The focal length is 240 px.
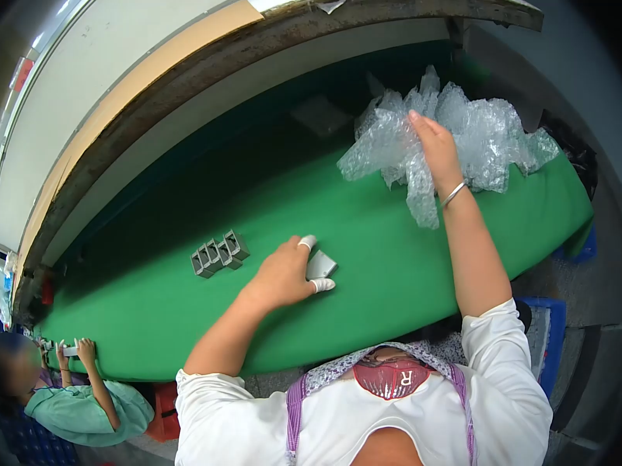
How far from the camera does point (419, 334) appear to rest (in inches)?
18.01

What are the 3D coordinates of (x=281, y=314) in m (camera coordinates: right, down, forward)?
(-0.049, 0.140, 0.391)

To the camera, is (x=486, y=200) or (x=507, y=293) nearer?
(x=507, y=293)

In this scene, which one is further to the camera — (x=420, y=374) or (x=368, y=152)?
(x=368, y=152)

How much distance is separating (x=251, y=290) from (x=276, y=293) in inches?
1.34

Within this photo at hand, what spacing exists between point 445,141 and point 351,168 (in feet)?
0.460

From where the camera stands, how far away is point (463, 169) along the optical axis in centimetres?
35.7

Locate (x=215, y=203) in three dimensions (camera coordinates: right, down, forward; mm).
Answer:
(-234, -74, 555)

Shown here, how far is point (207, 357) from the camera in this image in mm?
301

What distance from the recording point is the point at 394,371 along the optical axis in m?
0.234

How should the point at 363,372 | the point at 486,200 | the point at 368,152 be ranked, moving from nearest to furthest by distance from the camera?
the point at 363,372 < the point at 368,152 < the point at 486,200

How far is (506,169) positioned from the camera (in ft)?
0.956

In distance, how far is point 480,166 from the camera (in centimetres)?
33.0

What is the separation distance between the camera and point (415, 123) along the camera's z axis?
0.268 m

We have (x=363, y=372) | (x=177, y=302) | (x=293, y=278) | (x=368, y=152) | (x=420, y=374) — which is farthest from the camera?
(x=177, y=302)

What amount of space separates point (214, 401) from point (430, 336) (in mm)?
535

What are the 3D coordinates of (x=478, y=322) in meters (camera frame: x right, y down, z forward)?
(0.243, 0.123, 0.263)

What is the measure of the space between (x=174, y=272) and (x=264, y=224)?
287mm

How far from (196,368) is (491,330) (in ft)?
1.427

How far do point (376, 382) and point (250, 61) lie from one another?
40.1 centimetres

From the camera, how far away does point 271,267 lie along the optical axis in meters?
0.341

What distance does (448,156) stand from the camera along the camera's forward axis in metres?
0.259

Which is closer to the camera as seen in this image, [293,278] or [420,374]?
[420,374]
